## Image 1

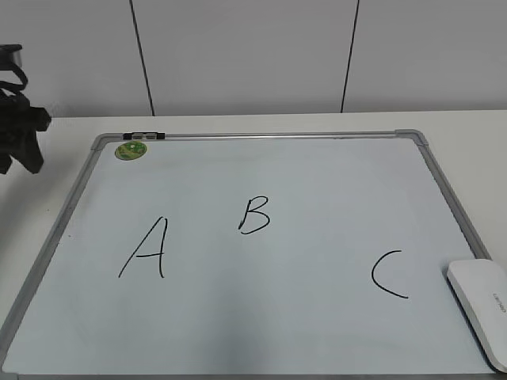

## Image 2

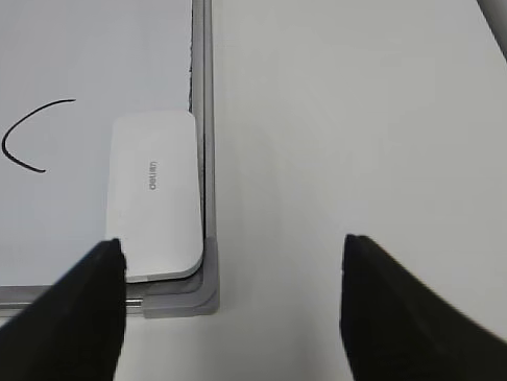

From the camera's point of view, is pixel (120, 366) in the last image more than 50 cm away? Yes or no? No.
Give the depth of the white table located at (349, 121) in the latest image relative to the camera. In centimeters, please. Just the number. 42.5
